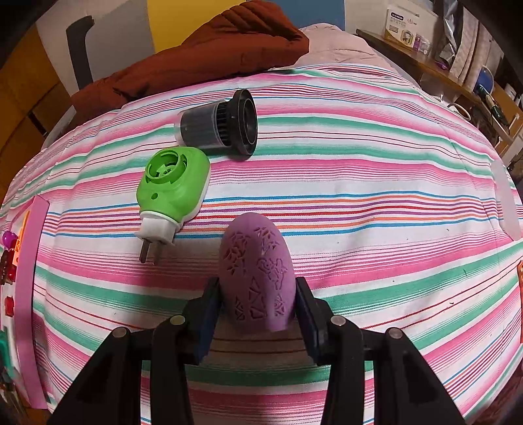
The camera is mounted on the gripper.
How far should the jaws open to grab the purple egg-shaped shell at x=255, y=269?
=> roughly 4.2 cm
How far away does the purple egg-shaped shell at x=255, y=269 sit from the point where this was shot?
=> About 10.5 cm from the camera.
